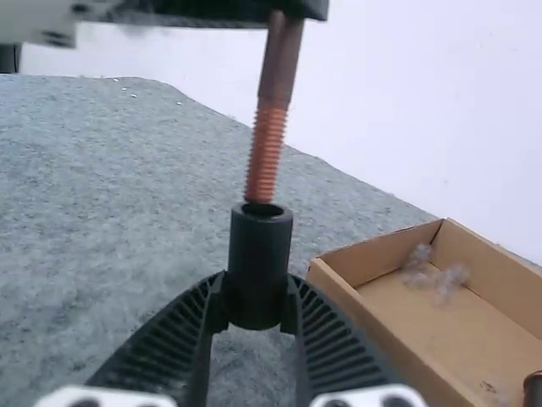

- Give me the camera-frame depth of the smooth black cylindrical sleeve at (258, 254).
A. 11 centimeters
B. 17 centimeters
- A.
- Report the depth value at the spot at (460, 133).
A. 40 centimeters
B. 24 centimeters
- A.
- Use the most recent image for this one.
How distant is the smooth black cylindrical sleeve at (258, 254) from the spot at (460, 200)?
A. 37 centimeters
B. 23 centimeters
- A.
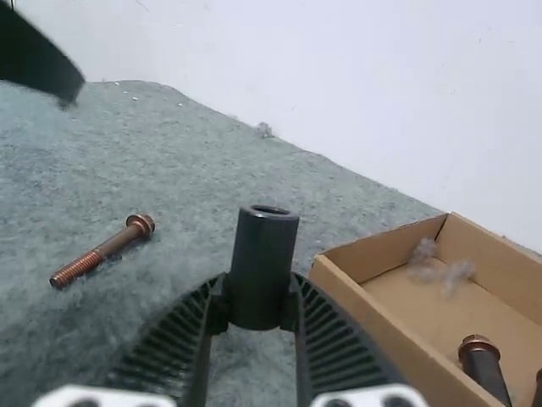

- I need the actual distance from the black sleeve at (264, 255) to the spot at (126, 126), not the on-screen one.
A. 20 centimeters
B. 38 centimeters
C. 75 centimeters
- B.
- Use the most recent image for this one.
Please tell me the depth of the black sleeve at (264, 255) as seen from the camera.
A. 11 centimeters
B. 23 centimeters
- A.
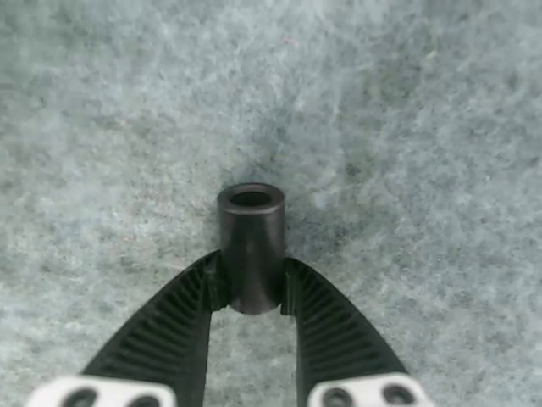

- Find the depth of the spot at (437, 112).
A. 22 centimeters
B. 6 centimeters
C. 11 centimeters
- C.
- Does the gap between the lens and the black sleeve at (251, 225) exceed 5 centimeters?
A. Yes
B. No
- A.
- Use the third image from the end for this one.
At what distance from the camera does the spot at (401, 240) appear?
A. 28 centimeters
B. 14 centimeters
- A.
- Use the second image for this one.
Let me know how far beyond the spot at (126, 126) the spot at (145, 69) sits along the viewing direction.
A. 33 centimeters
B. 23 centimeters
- B.
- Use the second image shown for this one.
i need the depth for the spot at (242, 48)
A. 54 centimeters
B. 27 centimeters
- A.
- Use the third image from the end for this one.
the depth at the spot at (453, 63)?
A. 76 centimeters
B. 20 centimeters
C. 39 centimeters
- C.
